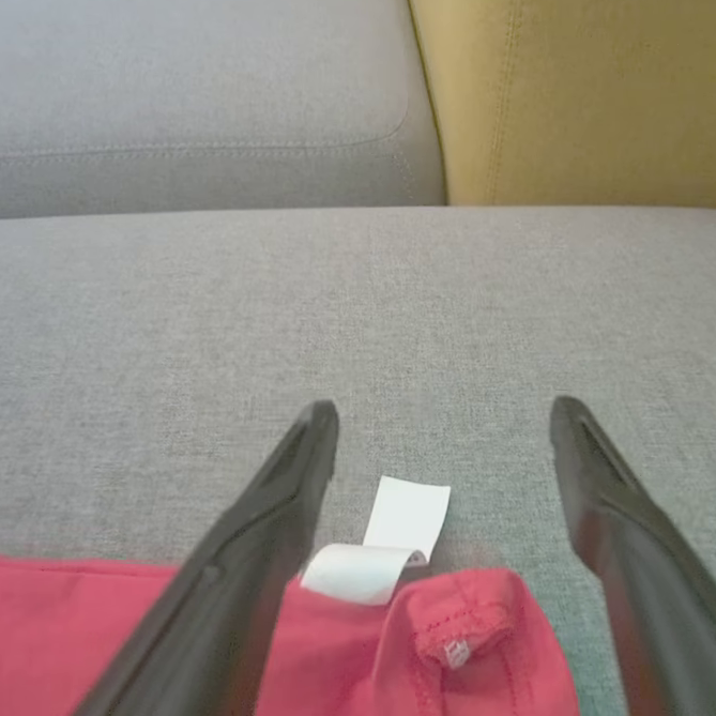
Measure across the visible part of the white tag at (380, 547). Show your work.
Physical size ≈ 4.9 cm
Edges: (337, 598), (434, 486)
Size in the image = √((434 - 337)² + (598 - 486)²) = 148 px
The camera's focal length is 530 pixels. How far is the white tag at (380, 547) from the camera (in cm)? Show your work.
Distance from the camera = focal length · physical size / size in the image = 530 · 4.9 / 148 = 17.5 cm
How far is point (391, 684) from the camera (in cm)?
13.6
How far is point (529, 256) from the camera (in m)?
0.291
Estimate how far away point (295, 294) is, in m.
0.253
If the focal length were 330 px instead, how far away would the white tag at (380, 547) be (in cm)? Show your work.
Distance from the camera = focal length · physical size / size in the image = 330 · 4.9 / 148 = 10.9 cm
